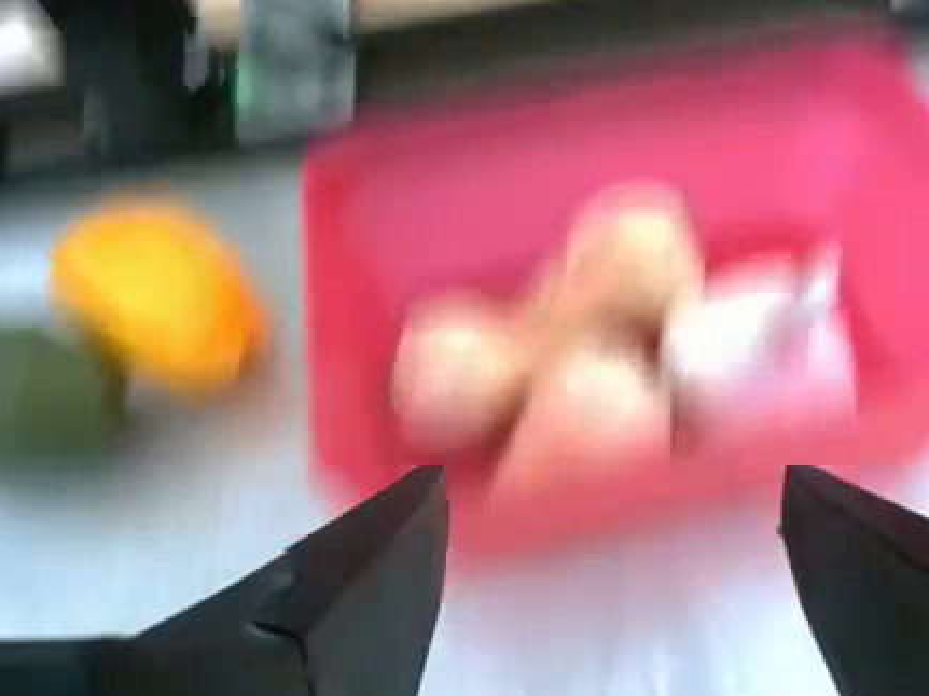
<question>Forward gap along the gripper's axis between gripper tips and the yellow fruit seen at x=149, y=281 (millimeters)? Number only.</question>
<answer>105</answer>
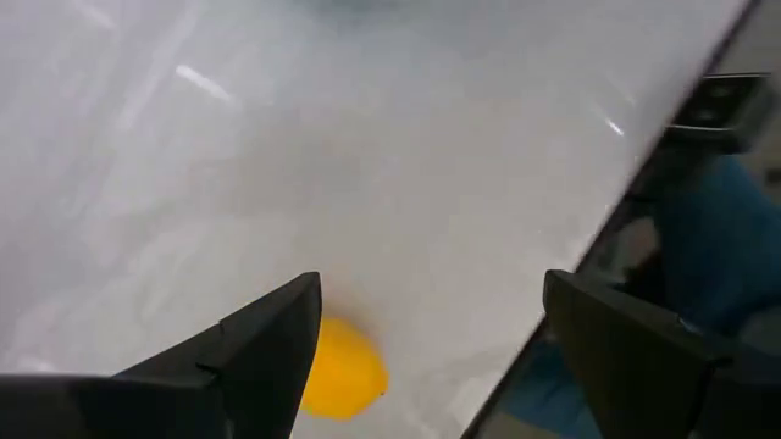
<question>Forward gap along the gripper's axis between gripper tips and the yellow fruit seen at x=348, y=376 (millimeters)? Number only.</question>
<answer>70</answer>
